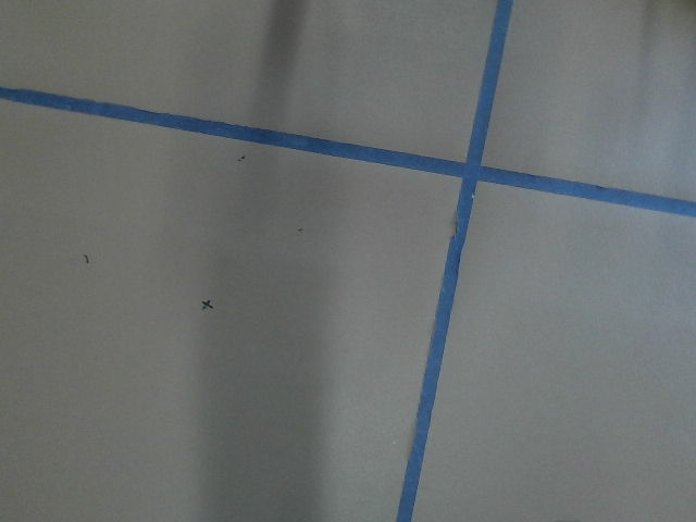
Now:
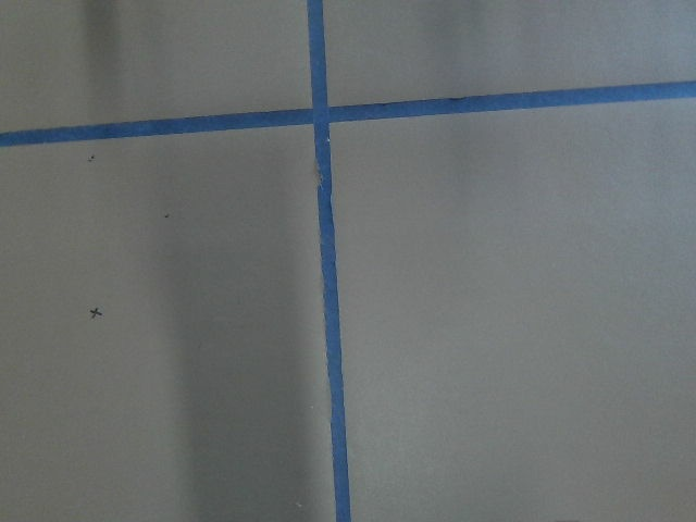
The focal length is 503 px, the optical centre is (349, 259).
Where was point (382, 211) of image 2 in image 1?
[506, 274]
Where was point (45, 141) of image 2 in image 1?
[200, 131]
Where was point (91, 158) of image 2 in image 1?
[242, 158]
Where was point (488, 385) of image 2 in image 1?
[566, 460]
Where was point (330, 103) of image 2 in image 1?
[483, 163]
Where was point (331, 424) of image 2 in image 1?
[408, 463]
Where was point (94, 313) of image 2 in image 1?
[205, 305]
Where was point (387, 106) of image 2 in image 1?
[536, 178]
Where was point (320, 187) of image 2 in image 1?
[453, 238]
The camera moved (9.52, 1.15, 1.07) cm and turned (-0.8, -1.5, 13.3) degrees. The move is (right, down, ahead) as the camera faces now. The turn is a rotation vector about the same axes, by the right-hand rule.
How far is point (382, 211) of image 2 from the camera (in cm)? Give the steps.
In image 1: (506, 274)
Lens distortion: small
Without the rotation = (506, 274) rotated by (0.8, 1.5, -13.3) degrees = (519, 229)
Parallax in x = 519 - 382 = 137 px
Pixels from centre = 519 - 349 = 170 px
Depth = (focal length · move right - pixels from centre · move ahead) / parallax = (503 · 9.52 - 170 · 1.07) / 137 = (4788.56 - 181.9) / 137 = 4606.66 / 137 = 33.6 cm
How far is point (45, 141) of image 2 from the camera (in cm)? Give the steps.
In image 1: (200, 131)
Lens distortion: small
Without the rotation = (200, 131) rotated by (0.8, 1.5, -13.3) degrees = (188, 161)
Parallax in x = 188 - 45 = 143 px
Pixels from centre = 188 - 349 = -161 px
Depth = (focal length · move right - pixels from centre · move ahead) / parallax = (503 · 9.52 - (-161) · 1.07) / 143 = (4788.56 - (-172.27)) / 143 = 4960.83 / 143 = 34.7 cm
